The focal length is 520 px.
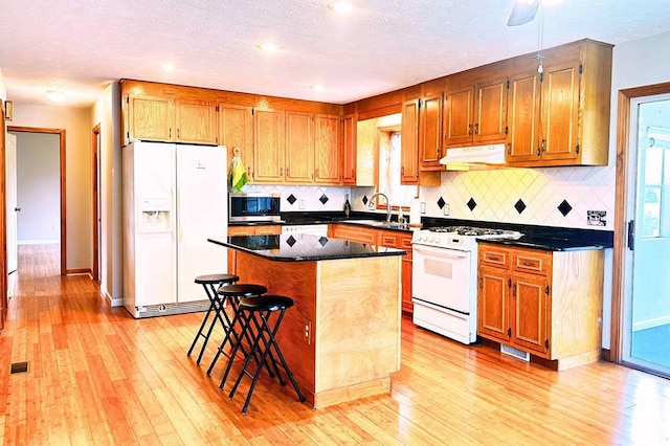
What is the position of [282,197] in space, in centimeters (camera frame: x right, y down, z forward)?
(-68, -33, 665)

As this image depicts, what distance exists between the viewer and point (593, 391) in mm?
3299

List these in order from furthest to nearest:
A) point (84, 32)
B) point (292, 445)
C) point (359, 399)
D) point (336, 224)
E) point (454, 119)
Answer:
point (336, 224) > point (454, 119) > point (84, 32) > point (359, 399) > point (292, 445)

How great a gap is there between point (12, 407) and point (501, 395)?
9.51 feet

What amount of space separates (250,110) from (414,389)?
3888 mm

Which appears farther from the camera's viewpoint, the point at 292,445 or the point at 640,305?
the point at 640,305

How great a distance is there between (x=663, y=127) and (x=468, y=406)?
2.49 m

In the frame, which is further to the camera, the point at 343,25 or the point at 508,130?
the point at 508,130

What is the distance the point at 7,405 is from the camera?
297 centimetres

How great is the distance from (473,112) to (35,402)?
398 cm

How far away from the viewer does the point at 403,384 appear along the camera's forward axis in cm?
336

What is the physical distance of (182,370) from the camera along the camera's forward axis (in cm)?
360

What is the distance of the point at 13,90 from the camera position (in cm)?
595

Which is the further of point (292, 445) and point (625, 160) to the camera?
point (625, 160)

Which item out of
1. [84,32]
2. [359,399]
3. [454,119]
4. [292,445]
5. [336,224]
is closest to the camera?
[292,445]

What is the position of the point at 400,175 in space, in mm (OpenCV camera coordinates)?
(741, -539, 5840)

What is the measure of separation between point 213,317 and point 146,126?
2106 mm

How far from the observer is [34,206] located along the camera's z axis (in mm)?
11484

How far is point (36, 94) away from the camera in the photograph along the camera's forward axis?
6.21m

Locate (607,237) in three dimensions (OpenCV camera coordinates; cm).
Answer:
(207, 11, 391)

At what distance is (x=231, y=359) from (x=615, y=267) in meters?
2.86

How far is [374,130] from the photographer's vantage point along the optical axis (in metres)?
6.57

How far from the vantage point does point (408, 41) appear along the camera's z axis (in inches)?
150
